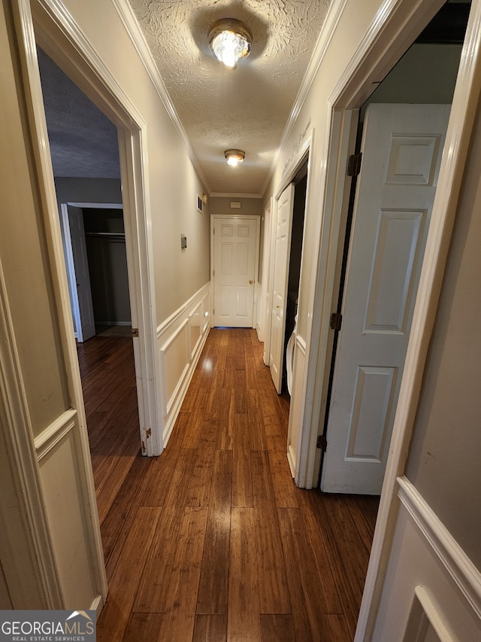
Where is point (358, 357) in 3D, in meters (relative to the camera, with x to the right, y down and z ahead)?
(0.63, 0.20, 1.32)

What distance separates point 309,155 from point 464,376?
1524 millimetres

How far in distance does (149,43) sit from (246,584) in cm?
268

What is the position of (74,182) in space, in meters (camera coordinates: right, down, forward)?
(-2.49, -2.08, 3.70)

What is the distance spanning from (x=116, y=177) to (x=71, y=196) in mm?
743

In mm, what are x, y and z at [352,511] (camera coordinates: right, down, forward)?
(650, 1107, 1436)

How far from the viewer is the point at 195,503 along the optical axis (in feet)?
4.77

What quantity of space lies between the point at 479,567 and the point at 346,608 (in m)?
0.93

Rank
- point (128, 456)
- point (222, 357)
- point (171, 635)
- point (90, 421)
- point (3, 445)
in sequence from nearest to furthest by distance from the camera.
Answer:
point (3, 445) < point (171, 635) < point (128, 456) < point (90, 421) < point (222, 357)

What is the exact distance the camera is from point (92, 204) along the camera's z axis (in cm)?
381

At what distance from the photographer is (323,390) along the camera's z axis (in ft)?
4.61

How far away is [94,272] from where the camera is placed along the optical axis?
190 inches

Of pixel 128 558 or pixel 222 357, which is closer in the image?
pixel 128 558

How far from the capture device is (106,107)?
114 cm

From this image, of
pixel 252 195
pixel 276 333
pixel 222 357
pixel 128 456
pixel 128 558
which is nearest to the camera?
pixel 128 558

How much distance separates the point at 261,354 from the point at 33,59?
11.2 ft

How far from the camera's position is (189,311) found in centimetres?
286

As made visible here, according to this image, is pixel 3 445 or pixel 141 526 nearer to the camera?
pixel 3 445

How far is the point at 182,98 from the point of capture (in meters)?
1.78

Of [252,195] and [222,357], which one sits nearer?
[222,357]

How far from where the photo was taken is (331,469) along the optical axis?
149 cm

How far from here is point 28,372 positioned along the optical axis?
66cm

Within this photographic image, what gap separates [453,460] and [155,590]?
51.8 inches
